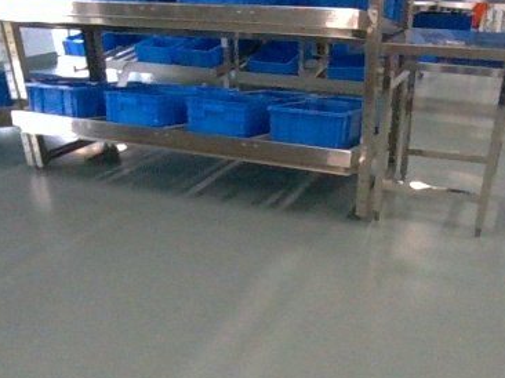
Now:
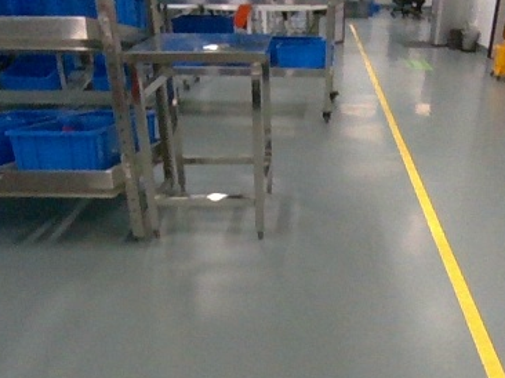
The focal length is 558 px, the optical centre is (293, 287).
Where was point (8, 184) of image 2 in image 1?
[260, 152]
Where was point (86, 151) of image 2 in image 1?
[332, 130]
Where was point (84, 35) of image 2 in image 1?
[355, 25]
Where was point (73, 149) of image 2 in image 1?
[322, 128]
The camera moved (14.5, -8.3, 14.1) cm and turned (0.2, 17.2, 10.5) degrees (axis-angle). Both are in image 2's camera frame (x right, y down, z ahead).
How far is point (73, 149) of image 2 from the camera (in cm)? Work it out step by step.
Match in image 1: (322, 128)
Lens distortion: small
With the camera's turn undone = (322, 128) rotated by (-0.2, -17.2, -10.5) degrees = (122, 137)
Parallax in x = 122 − 73 = 49 px
Pixels from centre = 122 − 293 = -171 px
Depth = (focal length × move right − pixels from centre × move ahead) / parallax = (558 × 14.5 − (-171) × 14.1) / 49 = (8091 − (-2411.1)) / 49 = 10502.1 / 49 = 214.3 cm
